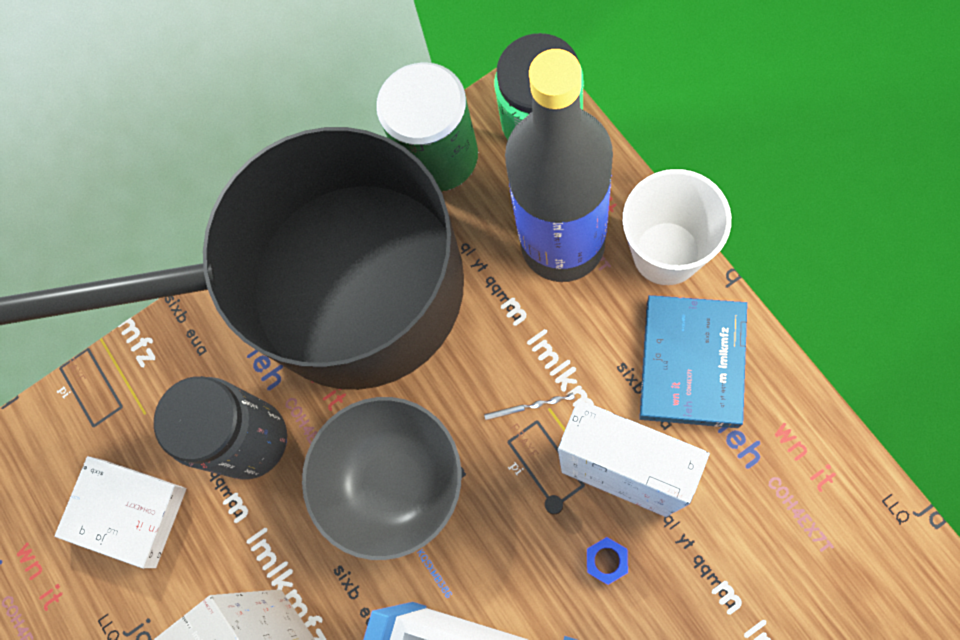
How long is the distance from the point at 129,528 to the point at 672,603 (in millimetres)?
454

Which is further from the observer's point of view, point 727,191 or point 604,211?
point 727,191

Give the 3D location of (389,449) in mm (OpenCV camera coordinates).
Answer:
(-78, 111, 805)

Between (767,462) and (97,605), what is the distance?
57.9cm

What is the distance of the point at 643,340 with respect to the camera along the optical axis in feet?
2.662

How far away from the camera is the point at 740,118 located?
1.770 m

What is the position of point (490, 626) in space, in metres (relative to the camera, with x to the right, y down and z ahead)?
(0.009, 0.250, 0.765)

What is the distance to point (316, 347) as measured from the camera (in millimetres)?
835

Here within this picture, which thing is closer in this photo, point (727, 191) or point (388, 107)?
point (388, 107)

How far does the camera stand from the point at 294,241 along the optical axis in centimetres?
86.3

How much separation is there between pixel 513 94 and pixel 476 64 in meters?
1.123

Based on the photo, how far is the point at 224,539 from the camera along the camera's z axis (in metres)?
0.805

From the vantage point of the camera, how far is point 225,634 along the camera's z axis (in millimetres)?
628

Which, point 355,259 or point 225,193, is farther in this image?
point 355,259

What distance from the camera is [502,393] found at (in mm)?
812

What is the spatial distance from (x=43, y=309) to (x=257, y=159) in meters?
0.203

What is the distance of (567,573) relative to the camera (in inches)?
30.28
